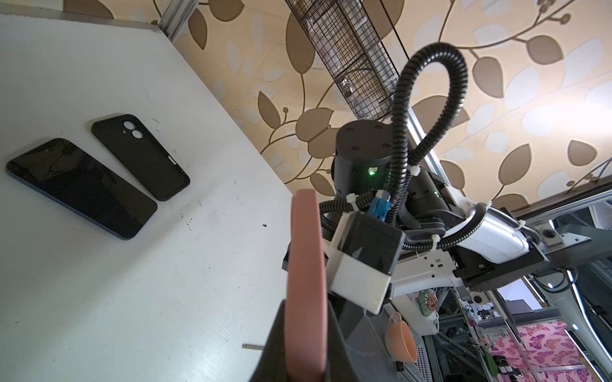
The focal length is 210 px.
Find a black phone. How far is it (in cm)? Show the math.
Pixel: (56, 167)
Opposite edges: (69, 208), (96, 160)
Size in pixels = √((96 − 69)² + (208 − 160)²) = 55 px
Physical size ≈ 7.3 cm
Distance = focal length × physical size / size in pixels = 210 × 7.3 / 55 = 27.9 cm
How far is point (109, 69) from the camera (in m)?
0.40
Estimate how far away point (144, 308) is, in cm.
29.0
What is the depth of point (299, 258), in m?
0.07
